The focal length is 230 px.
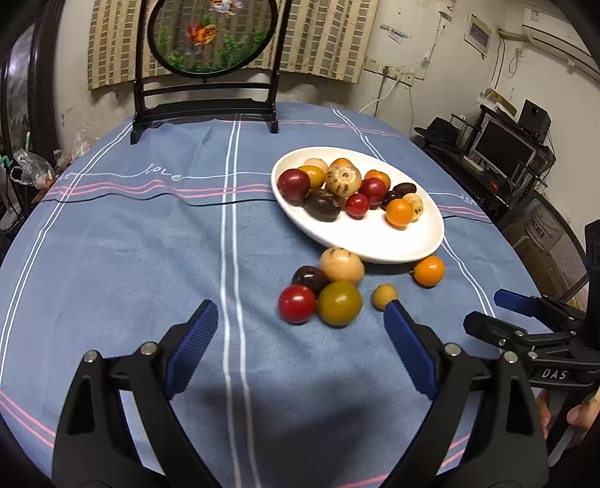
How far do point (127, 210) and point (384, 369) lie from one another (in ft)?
1.098

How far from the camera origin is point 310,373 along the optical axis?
158 mm

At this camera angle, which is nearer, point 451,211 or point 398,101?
point 451,211

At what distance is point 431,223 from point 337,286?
8.25 inches

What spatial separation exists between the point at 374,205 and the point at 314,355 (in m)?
0.236

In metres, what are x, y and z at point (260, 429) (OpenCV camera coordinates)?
(-0.028, 0.134, 0.118)

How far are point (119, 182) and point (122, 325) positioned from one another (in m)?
0.242

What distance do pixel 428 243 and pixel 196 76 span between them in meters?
0.573

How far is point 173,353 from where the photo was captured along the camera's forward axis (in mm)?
67

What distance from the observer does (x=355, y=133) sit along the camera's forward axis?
1.777 feet

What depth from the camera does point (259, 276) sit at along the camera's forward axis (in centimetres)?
21.7

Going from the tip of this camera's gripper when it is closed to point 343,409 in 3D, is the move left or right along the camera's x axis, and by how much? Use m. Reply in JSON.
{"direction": "right", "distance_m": 0.034}

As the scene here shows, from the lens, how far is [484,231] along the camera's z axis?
0.345 metres

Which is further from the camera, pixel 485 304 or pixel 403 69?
pixel 403 69

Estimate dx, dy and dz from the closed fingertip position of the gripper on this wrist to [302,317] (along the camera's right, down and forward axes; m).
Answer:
(0.003, 0.028, 0.047)

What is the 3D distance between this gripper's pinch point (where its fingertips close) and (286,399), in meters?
0.085

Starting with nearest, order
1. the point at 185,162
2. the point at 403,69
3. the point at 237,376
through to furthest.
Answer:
the point at 237,376
the point at 185,162
the point at 403,69

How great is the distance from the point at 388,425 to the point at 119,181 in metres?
0.452

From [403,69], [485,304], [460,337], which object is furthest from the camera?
[403,69]

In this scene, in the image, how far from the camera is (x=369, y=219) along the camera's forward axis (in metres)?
0.304

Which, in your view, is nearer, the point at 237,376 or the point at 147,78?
the point at 237,376

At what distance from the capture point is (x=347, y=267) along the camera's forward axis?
0.201 metres

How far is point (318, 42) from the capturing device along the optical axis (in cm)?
77.0

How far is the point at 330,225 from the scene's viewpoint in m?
0.281

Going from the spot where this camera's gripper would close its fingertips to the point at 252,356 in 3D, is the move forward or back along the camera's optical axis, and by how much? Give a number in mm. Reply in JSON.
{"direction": "forward", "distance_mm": 29}

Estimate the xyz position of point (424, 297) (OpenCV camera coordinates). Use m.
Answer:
(0.142, 0.068, 0.228)

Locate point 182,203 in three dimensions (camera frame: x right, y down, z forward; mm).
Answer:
(-149, -44, 264)
